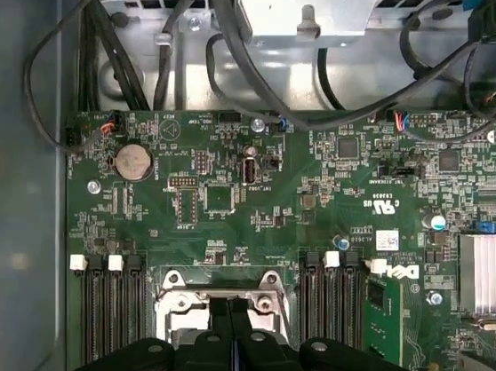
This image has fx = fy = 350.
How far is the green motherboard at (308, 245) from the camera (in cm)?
20.2
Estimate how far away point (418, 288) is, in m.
0.199
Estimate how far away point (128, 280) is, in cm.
19.9
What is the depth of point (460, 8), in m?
0.207
